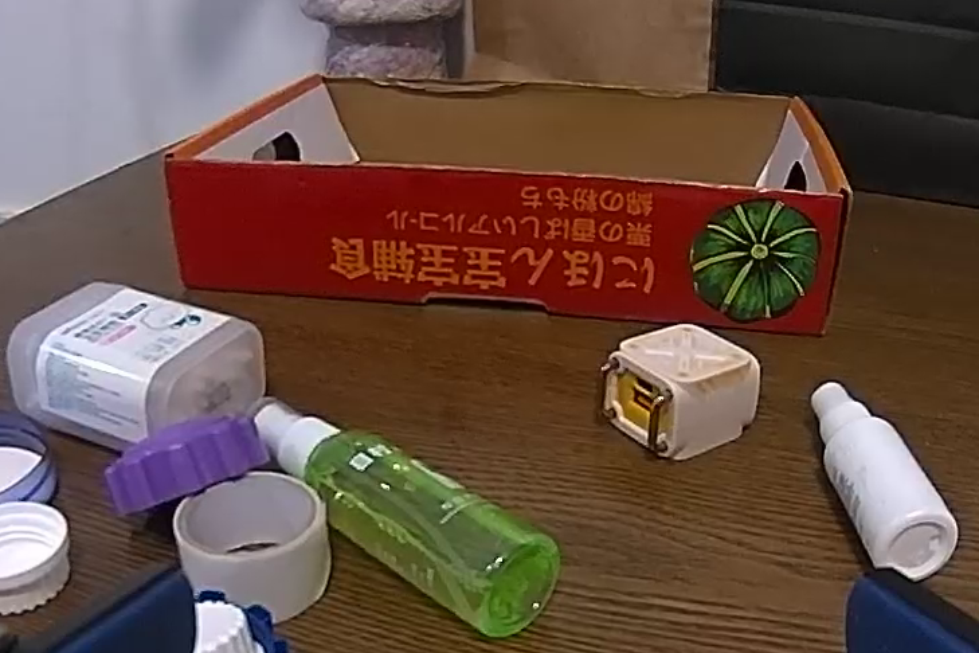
Suppose the green bottle at (x=435, y=532) is moved to where the white spray bottle at (x=881, y=479) now sits. Which way does it go in the image, left or right?

right

Counting sideways only, which of the cream cube at (x=680, y=391) or the white spray bottle at (x=881, y=479) sits farther from the left side of the frame?

the white spray bottle

If the two objects switched spots, which would shift left in the camera's view, the cream cube at (x=680, y=391) or the green bottle at (x=435, y=532)?

the cream cube

